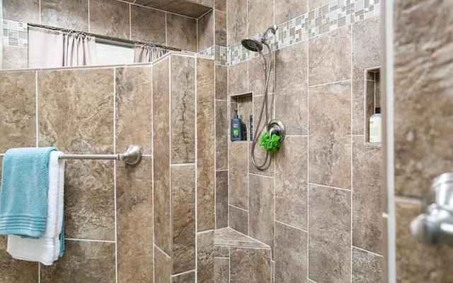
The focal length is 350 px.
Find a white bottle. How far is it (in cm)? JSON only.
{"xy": [376, 127], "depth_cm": 193.2}
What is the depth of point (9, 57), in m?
2.623
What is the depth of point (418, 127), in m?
0.720
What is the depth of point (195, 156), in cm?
169.7
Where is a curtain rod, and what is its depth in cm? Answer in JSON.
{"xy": [107, 37], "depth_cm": 303.1}
